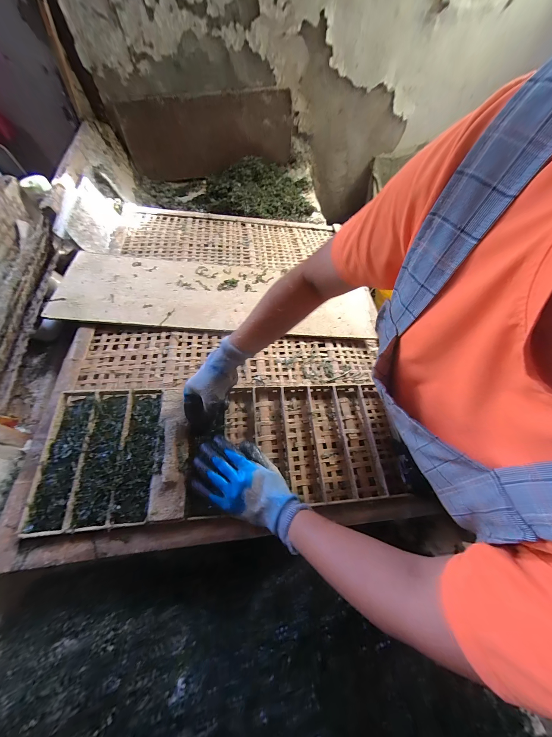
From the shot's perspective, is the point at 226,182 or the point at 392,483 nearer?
the point at 392,483

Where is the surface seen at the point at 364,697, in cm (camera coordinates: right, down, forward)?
(11.4, 42.3, 31.8)

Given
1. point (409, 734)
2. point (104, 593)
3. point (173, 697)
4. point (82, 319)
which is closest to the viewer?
point (409, 734)

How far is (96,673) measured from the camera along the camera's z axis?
1.155 feet

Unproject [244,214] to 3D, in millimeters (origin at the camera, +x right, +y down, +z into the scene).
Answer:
(-122, -600, 963)

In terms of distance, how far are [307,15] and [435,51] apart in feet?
1.835

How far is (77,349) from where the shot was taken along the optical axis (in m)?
0.543

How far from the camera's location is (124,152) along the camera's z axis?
1.117 metres

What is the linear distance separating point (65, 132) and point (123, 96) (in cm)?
31.1

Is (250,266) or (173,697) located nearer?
(173,697)

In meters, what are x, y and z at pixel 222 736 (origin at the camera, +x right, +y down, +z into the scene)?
(-0.066, 0.459, 0.308)

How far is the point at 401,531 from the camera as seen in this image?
486mm

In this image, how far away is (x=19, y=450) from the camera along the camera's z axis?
1.492 ft

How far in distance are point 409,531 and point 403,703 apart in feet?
0.732

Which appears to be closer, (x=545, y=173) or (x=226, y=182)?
(x=545, y=173)

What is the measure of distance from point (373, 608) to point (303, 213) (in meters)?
1.227

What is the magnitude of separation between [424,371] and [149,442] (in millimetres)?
448

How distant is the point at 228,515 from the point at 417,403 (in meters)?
0.337

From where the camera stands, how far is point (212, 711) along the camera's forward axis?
0.323 metres

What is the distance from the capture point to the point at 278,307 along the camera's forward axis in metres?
0.390

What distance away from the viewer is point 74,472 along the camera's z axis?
0.408m

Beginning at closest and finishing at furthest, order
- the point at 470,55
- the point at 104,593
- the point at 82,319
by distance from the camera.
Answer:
the point at 104,593, the point at 82,319, the point at 470,55

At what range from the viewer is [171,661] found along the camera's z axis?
36.5 cm
